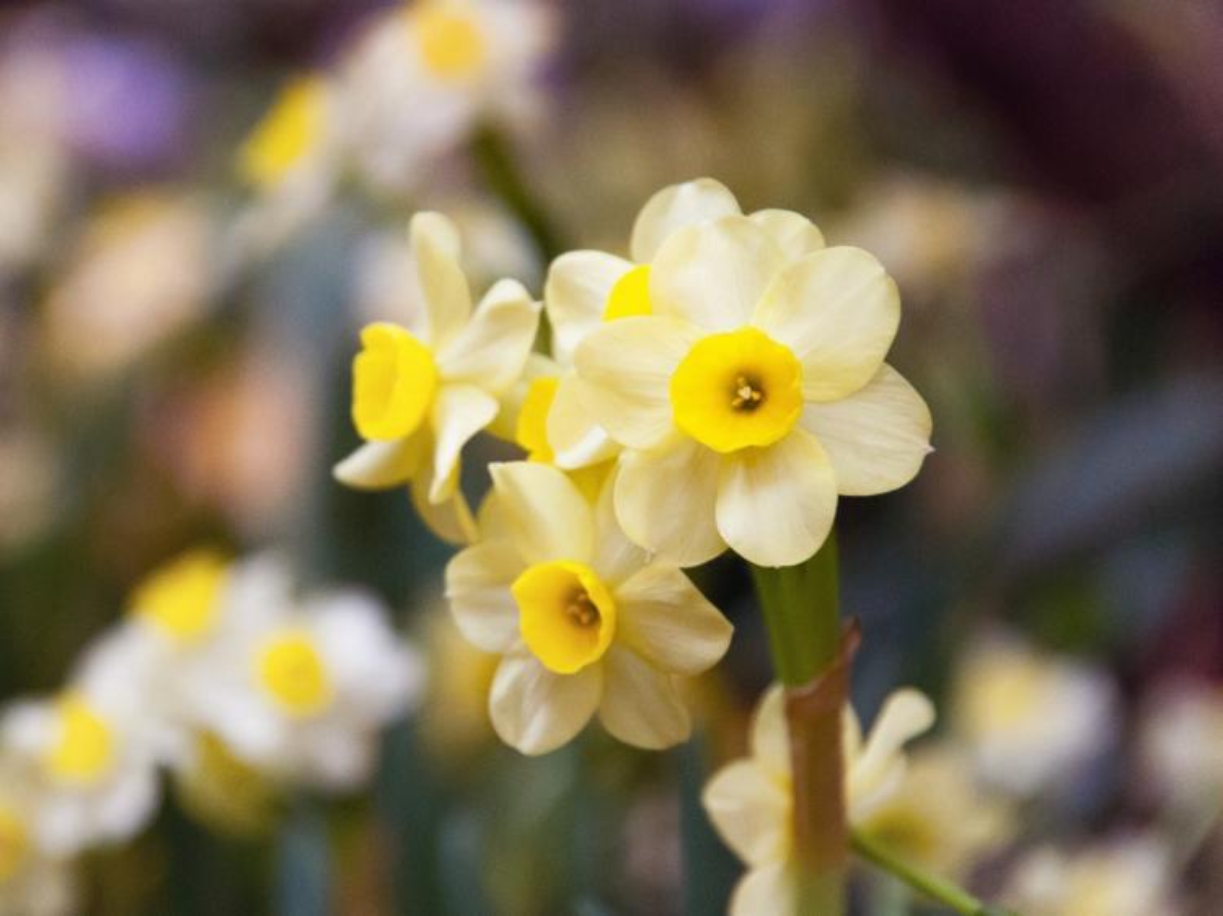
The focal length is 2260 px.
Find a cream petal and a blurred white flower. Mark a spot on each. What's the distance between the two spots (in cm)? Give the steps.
Cream petal: at (834, 318), depth ≈ 23.7 cm
Blurred white flower: at (1031, 714), depth ≈ 43.0 cm
Offset in the image plane ≈ 8.5 cm
Depth offset = 43.0 − 23.7 = 19.3 cm
Distance = √(offset in the image plane² + depth offset²) = √(8.5² + 19.3²) = 21.1 cm
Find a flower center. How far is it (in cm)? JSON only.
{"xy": [737, 390], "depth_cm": 23.7}
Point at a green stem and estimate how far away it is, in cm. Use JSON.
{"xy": [811, 716], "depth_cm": 24.8}
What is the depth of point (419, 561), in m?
0.471
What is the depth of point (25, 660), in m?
0.523
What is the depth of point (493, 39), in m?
0.441
